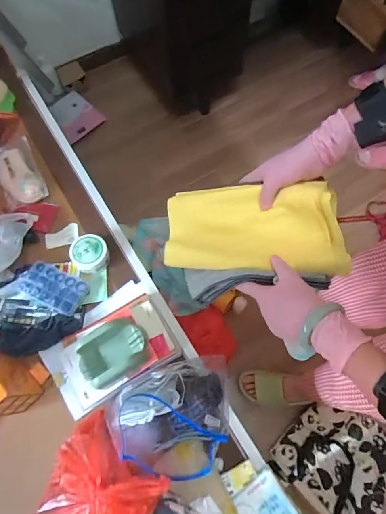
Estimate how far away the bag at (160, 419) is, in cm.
68.4
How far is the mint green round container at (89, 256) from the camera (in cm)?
89.0
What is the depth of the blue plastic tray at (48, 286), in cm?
86.2
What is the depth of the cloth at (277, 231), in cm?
50.4
